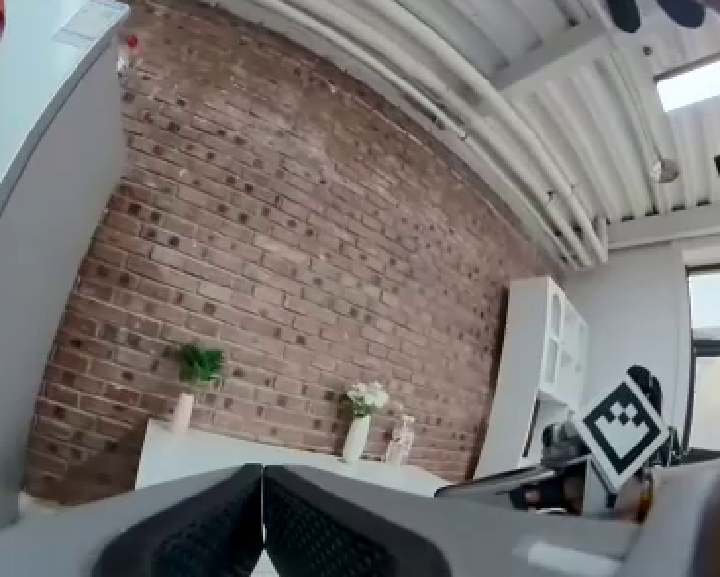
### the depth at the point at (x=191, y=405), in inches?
28.0 in

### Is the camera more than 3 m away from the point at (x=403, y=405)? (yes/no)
No

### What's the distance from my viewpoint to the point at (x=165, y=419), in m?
0.736 m

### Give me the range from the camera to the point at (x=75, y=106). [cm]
29.8 cm

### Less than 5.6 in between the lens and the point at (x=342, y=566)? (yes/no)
Yes

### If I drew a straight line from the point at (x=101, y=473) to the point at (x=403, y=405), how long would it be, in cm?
127.4 cm

